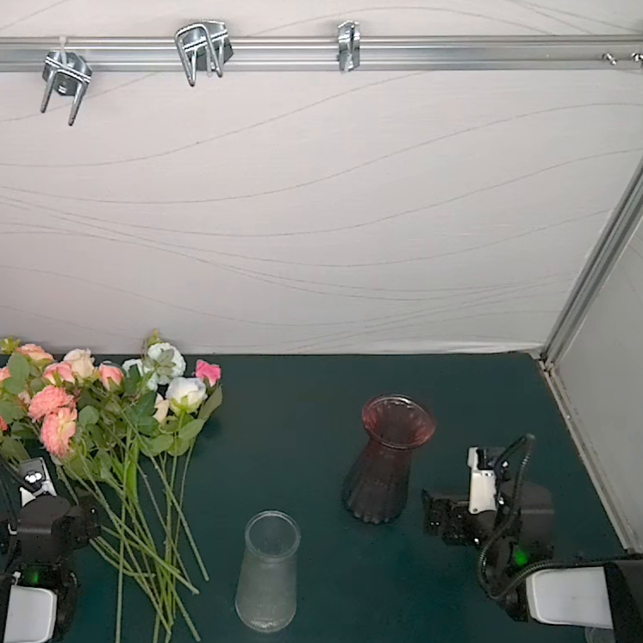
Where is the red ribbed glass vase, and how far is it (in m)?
(379, 496), 0.950 m
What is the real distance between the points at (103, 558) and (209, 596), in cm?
17.4
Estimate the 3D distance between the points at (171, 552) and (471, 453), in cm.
46.3
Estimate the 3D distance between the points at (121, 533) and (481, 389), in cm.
72.9
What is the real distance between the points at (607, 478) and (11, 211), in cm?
112.4
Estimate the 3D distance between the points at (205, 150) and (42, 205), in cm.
28.7
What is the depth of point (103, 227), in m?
1.069
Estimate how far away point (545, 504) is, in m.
0.743
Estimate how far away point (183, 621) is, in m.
0.889
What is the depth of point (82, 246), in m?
1.081
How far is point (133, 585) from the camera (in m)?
0.930
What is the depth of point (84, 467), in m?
1.000
